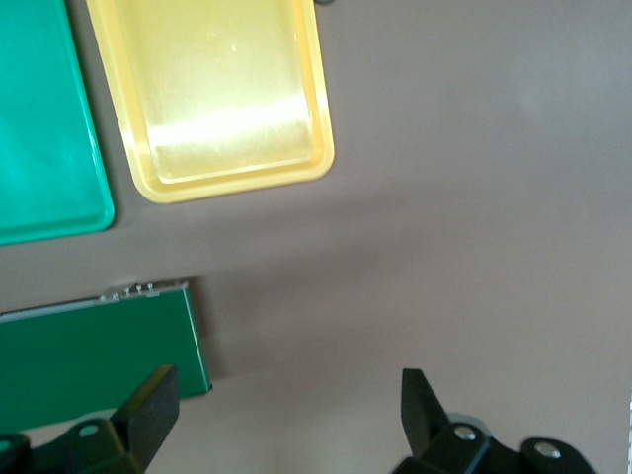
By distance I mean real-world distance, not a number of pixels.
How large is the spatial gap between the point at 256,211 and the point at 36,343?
321 mm

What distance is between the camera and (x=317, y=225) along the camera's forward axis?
0.558 meters

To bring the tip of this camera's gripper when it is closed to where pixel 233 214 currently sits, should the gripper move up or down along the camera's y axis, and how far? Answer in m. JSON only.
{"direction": "up", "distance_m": 0.093}

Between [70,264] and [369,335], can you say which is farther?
[369,335]

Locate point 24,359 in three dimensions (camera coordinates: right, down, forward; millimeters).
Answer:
(-368, 151, 472)

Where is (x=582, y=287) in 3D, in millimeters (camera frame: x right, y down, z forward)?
(444, 83, 638)

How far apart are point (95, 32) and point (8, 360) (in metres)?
0.417

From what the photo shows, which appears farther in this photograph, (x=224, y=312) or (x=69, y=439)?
(x=224, y=312)

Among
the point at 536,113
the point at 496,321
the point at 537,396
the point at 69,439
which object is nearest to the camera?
the point at 69,439

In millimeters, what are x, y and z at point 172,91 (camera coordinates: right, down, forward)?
(-192, -193, 497)

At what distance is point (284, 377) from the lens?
0.599 metres

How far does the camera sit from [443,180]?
570 mm

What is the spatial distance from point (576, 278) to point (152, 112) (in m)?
0.703

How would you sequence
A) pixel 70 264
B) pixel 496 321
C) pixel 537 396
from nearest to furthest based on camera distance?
pixel 70 264 → pixel 496 321 → pixel 537 396

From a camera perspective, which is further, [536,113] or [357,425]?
[357,425]

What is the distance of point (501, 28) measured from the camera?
0.537 m

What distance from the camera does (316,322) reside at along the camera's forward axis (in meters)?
0.587

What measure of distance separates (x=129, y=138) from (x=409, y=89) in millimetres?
382

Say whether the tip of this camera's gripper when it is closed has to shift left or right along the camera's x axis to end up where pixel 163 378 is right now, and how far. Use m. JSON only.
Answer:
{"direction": "left", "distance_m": 0.045}

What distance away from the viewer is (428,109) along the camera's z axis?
54.6 centimetres

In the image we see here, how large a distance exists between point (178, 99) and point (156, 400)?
45.9 centimetres

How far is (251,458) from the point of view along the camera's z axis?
61.9 cm

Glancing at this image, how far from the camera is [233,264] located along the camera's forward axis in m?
0.553

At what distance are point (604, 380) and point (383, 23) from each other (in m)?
0.716

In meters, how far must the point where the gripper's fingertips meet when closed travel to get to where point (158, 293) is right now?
0.372

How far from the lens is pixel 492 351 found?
2.097 ft

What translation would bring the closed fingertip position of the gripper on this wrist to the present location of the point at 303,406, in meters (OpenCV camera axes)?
(-0.013, 0.210, 0.449)
